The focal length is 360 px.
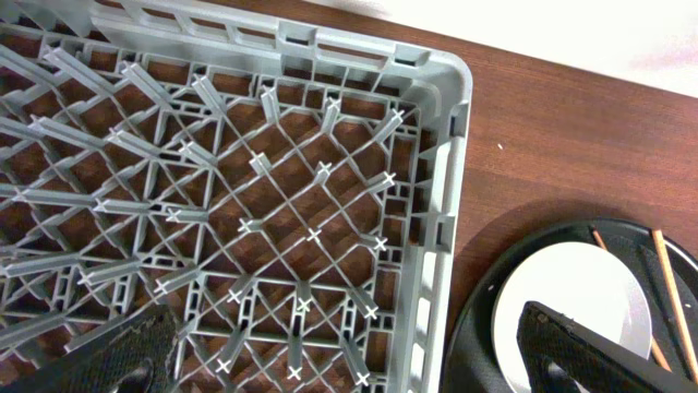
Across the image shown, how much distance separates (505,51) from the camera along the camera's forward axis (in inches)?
16.35

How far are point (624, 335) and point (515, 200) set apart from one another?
0.645 feet

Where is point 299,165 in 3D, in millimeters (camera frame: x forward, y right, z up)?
(363, -51, 33)

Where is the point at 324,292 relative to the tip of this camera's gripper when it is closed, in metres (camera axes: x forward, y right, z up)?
(0.256, -0.024, -0.060)

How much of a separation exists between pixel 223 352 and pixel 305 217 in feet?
0.461

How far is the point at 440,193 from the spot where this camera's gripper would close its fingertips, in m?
0.222

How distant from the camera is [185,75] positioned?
0.352 m

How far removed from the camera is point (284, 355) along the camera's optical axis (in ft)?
1.112

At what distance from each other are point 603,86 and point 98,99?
56.2cm

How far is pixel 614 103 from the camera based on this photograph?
1.414 ft

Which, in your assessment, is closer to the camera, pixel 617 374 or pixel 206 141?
pixel 617 374

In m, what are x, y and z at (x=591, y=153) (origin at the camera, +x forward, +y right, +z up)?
(0.421, 0.290, 0.053)

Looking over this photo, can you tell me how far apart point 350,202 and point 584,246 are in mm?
258

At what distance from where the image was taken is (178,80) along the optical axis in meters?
0.351

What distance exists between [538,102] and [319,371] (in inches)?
15.16

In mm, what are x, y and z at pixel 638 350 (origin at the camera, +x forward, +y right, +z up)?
(386, 318, -169)

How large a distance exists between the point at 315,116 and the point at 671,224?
44.9 centimetres

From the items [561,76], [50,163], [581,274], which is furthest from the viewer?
[561,76]

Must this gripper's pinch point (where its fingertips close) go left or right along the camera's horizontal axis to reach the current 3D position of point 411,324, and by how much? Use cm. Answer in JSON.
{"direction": "right", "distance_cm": 5.6}

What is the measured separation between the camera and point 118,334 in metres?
0.075

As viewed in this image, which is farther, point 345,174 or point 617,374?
point 345,174

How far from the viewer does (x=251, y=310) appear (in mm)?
339

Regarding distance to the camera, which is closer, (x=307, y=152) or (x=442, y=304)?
(x=442, y=304)

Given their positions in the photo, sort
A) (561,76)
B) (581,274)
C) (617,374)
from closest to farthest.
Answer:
(617,374) → (581,274) → (561,76)

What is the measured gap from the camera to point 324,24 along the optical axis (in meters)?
0.386

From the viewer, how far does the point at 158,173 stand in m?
0.340

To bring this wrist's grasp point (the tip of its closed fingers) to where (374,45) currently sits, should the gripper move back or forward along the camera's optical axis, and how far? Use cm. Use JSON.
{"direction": "forward", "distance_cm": 19.2}
